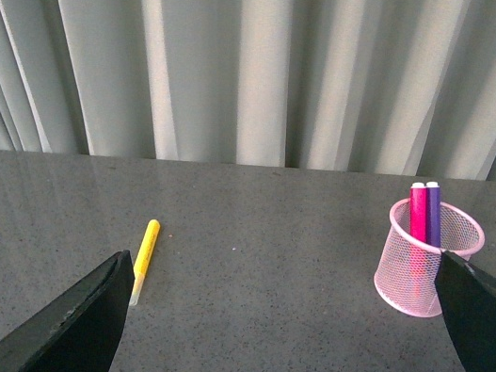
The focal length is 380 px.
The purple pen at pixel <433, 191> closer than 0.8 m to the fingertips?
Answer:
Yes
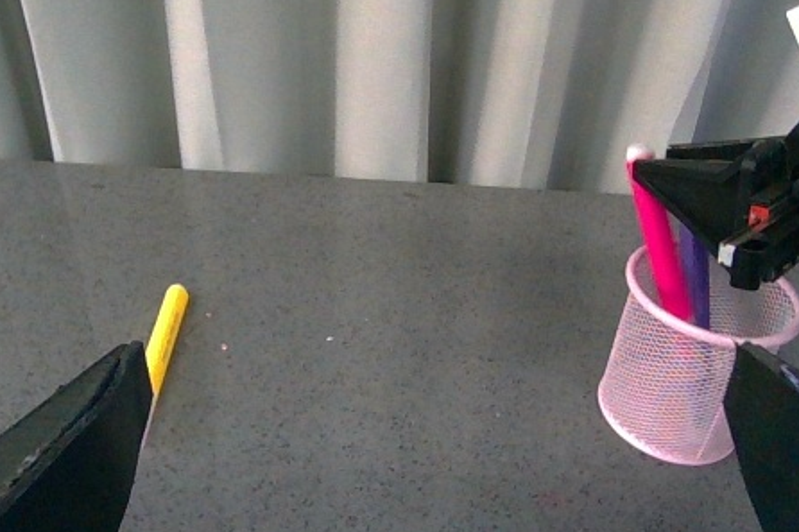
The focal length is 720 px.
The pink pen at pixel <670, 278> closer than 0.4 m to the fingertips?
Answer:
Yes
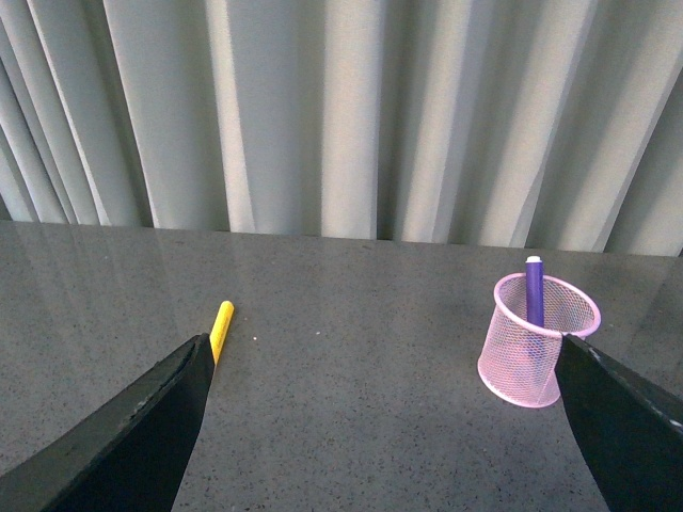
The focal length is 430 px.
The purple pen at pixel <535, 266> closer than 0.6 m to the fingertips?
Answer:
Yes
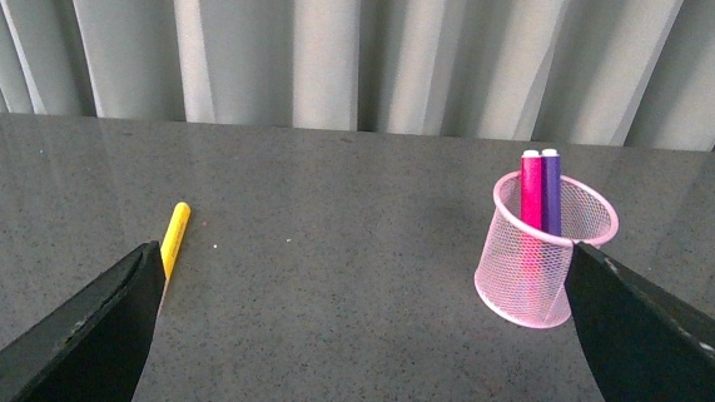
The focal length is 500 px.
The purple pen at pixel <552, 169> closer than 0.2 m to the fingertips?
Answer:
No
